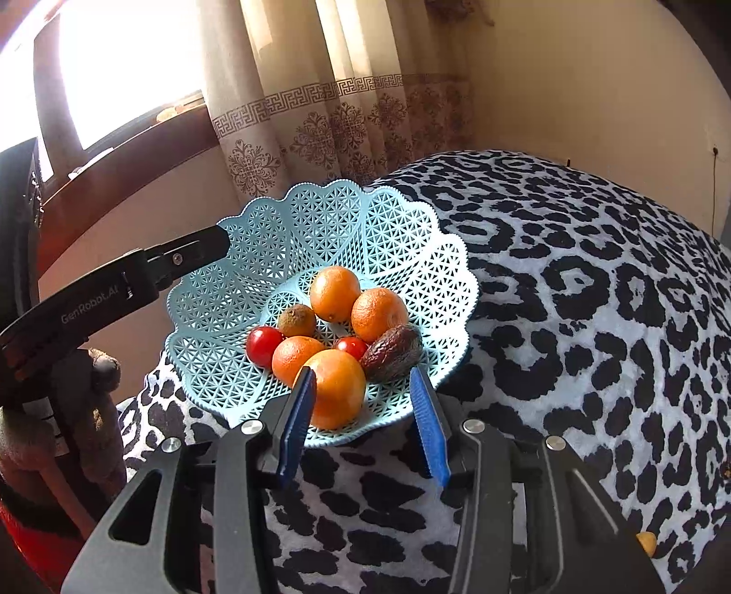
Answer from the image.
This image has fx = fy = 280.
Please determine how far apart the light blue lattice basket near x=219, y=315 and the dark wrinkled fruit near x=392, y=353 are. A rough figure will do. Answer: About 0.15 meters, straight-line.
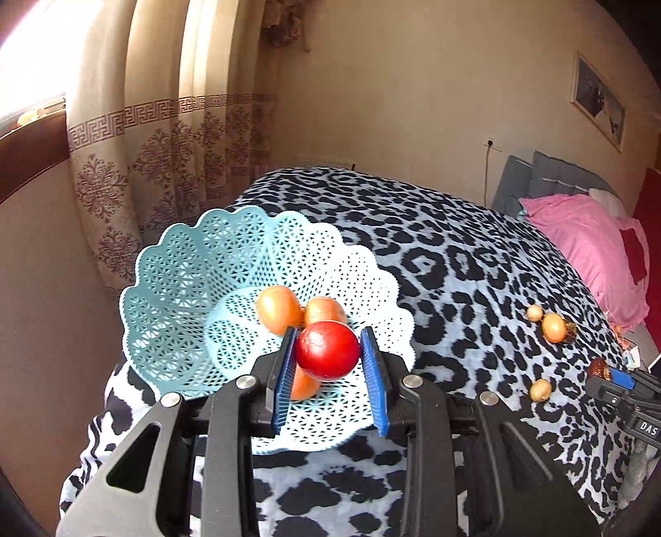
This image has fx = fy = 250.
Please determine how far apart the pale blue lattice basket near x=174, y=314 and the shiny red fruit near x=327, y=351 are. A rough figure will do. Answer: About 0.14 meters, straight-line.
